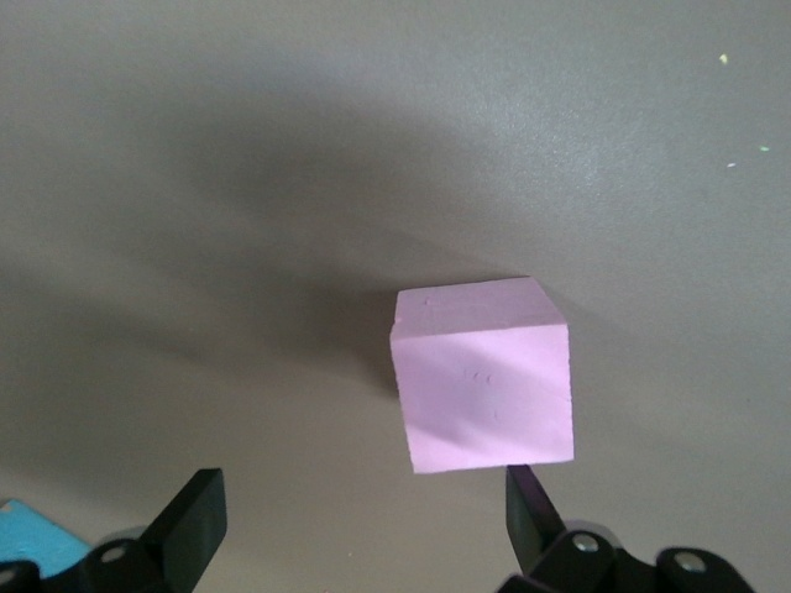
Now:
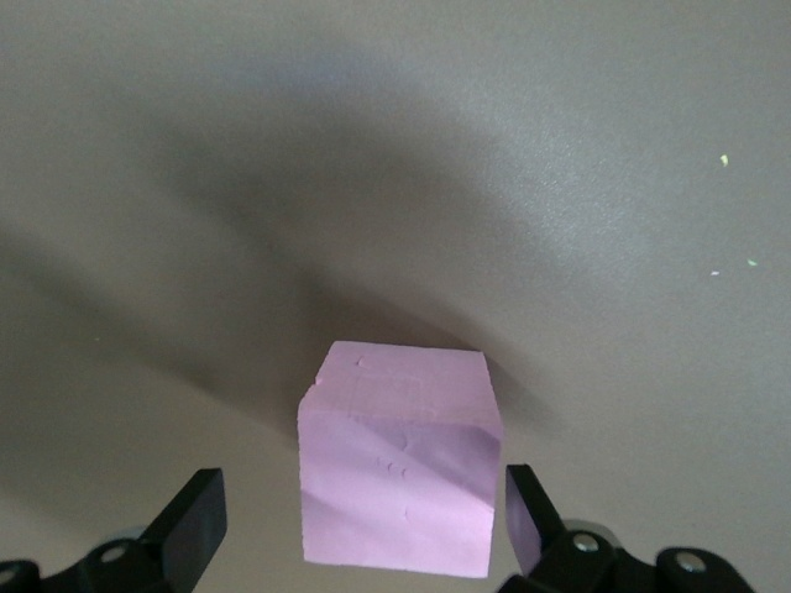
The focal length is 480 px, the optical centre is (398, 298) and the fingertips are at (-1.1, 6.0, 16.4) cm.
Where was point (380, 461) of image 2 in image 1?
[466, 373]
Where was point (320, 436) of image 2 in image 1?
[412, 361]
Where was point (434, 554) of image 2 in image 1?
[525, 446]
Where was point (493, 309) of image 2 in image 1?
[535, 236]
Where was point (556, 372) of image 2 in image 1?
[601, 282]
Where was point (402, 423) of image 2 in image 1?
[480, 337]
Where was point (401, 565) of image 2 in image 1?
[498, 461]
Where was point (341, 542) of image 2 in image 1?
[444, 451]
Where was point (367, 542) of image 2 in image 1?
[466, 447]
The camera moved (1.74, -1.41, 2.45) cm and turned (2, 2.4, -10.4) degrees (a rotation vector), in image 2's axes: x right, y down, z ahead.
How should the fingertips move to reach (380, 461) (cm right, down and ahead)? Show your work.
In image 1: (466, 373)
Lens distortion: small
Without the rotation = (466, 373) rotated by (-2, -2.4, 10.4) degrees = (430, 399)
Shift in y = 399 - 461 = -62 px
Pixels from centre = 399 - 298 = 101 px
Depth = (focal length * move down - pixels from centre * move ahead) / shift = (480 * (-1.41) - 101 * 2.45) / (-62) = (-676.8 - 247.45) / (-62) = -924.25 / (-62) = 14.9 cm
Right of the camera = (x - centre x) * depth / focal length = (380 - 398) * 14.9 / 480 = -0.6 cm
Down from the camera = (y - centre y) * depth / focal length = (461 - 298) * 14.9 / 480 = 5.1 cm
From the fingertips = (right, down, depth) - fingertips = (-0.6, 5.1, 14.9) - (-1.1, 6.0, 16.4) = (0.5, -0.9, -1.5) cm
Would the fingertips close on that exact spot? maybe
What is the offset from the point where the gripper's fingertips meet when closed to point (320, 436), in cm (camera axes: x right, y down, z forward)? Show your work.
In image 1: (412, 361)
Lens distortion: small
Without the rotation = (412, 361) rotated by (-2, -2.4, 10.4) degrees = (379, 378)
Shift in x = 379 - 320 = 59 px
Pixels from centre = 379 - 398 = -19 px
Depth = (focal length * move right - pixels from centre * move ahead) / shift = (480 * 1.74 - (-19) * 2.45) / 59 = (835.2 - (-46.55)) / 59 = 881.75 / 59 = 14.9 cm
Right of the camera = (x - centre x) * depth / focal length = (320 - 398) * 14.9 / 480 = -2.4 cm
Down from the camera = (y - centre y) * depth / focal length = (436 - 298) * 14.9 / 480 = 4.3 cm
From the fingertips = (right, down, depth) - fingertips = (-2.4, 4.3, 14.9) - (-1.1, 6.0, 16.4) = (-1.3, -1.7, -1.5) cm
Would the fingertips close on that exact spot? no
